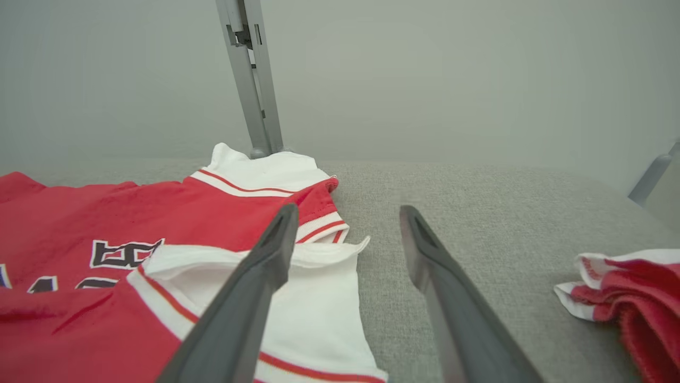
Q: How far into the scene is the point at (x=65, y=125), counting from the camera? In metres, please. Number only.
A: 0.64
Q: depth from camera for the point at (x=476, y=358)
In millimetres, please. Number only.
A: 55
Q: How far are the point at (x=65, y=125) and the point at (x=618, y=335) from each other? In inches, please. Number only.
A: 40
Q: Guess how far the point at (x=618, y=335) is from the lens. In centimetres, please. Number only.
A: 15
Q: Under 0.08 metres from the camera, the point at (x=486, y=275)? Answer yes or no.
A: no
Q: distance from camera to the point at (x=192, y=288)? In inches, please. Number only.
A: 6
